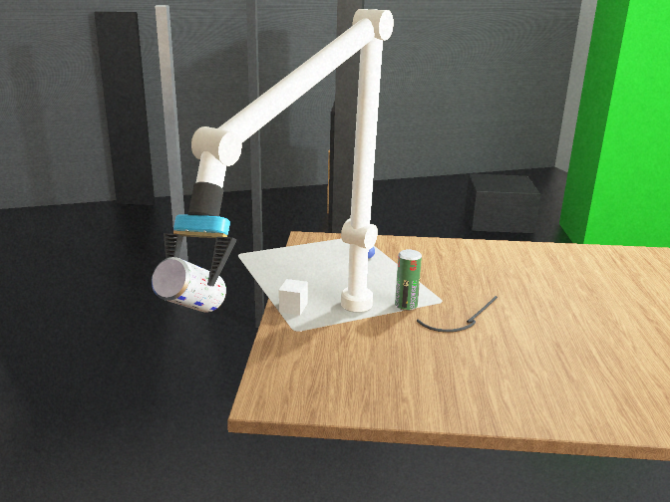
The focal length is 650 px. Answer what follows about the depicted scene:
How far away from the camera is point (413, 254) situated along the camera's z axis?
1.46 meters

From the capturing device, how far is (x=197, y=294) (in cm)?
98.5

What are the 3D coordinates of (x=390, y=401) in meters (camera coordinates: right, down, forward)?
(0.100, 0.274, 1.181)

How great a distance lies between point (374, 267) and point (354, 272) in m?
0.26

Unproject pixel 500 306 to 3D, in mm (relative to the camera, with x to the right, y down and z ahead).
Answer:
(387, 130, 1531)

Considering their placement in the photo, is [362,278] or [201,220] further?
[362,278]

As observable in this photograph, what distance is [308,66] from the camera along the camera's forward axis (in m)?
1.17

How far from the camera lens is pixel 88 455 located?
7.514 ft

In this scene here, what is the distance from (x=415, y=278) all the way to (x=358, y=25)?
558 millimetres

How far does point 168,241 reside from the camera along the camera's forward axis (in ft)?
3.42

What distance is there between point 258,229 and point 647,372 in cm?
192.8

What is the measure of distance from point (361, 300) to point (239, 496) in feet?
3.39

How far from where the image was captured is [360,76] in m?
1.31

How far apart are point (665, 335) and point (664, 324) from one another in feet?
0.17

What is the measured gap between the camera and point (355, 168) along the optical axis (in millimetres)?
1377

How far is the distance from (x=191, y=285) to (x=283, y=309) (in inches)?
20.58

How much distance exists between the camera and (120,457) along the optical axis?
89.99 inches

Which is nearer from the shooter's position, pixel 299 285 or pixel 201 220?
pixel 201 220

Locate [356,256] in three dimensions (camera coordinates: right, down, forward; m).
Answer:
(0.047, 0.012, 1.442)

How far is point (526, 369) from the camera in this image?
4.237 feet
